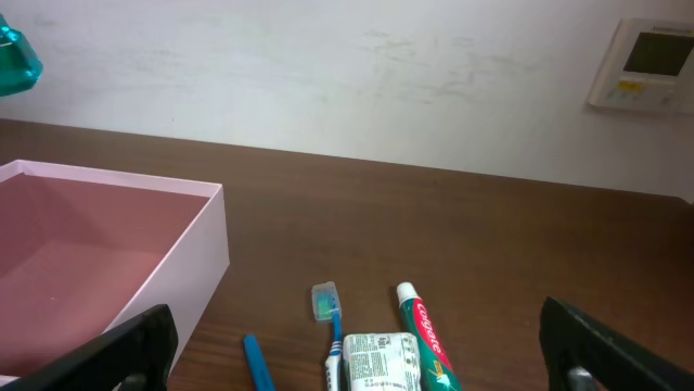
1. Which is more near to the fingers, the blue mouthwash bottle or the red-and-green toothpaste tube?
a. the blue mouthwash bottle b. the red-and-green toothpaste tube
b
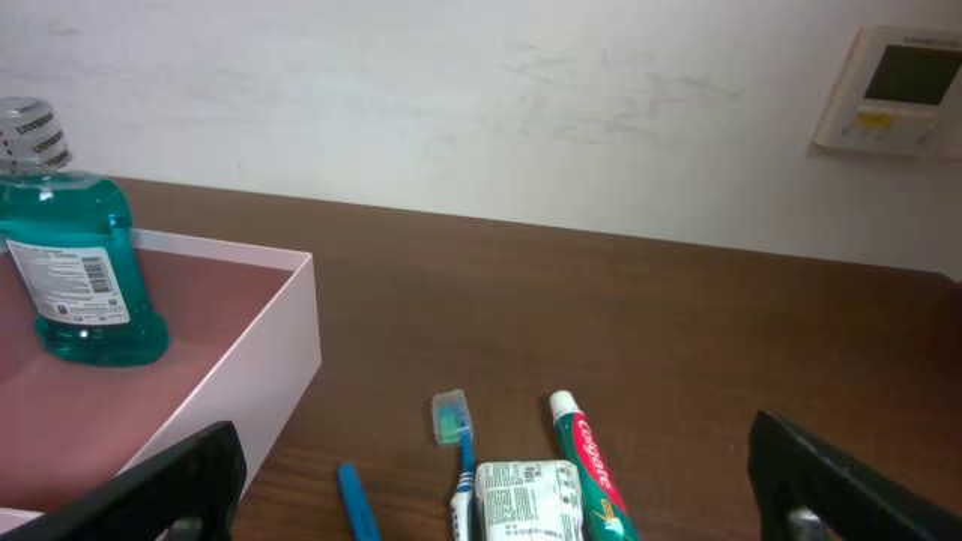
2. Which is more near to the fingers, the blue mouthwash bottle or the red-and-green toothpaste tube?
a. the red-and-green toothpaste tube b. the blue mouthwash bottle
a
